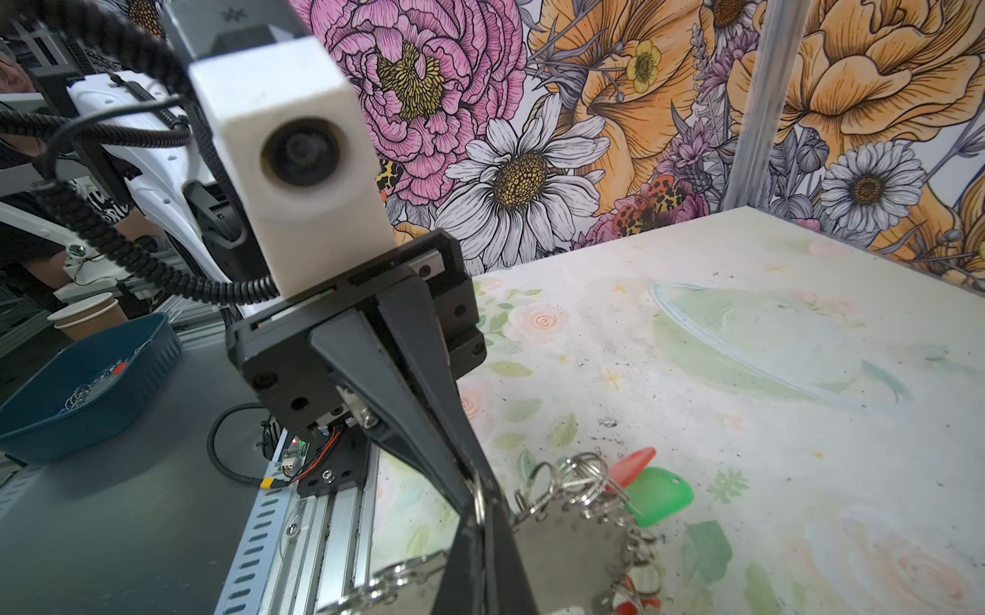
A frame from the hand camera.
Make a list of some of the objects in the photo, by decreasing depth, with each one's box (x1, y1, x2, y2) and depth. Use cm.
paper cup: [55, 299, 128, 341], 62.6 cm
green plastic piece: [625, 467, 694, 528], 29.3 cm

